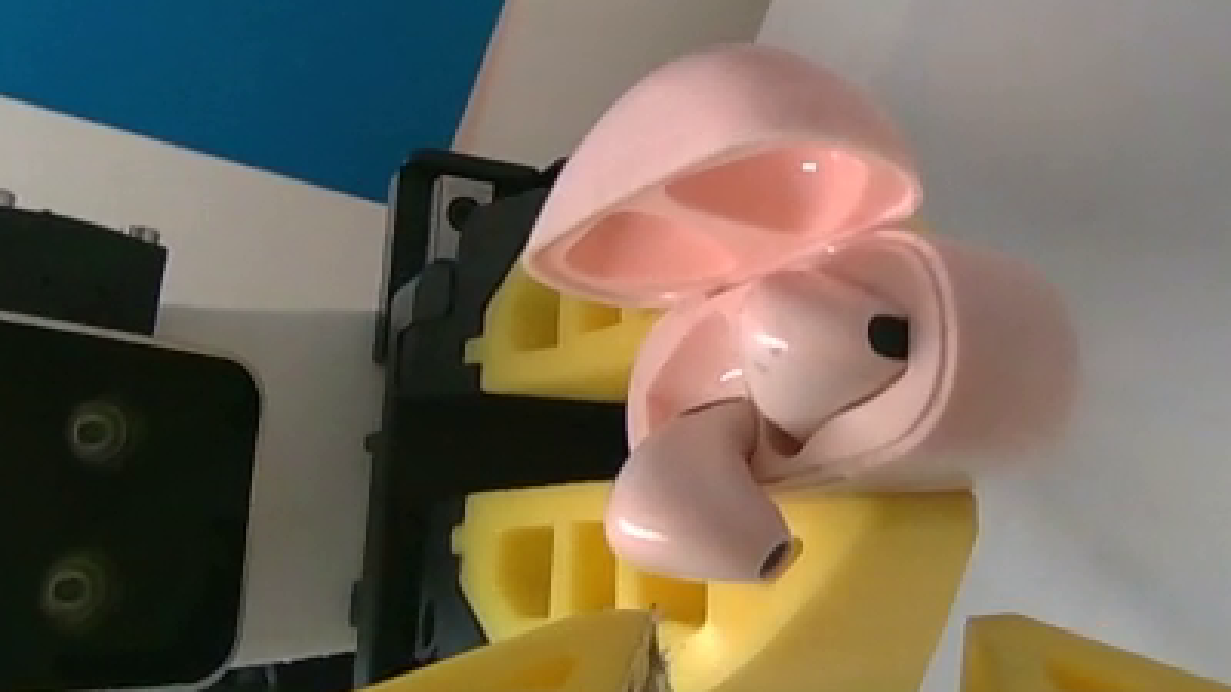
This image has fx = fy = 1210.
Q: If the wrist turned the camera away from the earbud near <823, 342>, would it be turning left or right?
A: left
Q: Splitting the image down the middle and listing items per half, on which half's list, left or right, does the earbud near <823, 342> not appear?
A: left
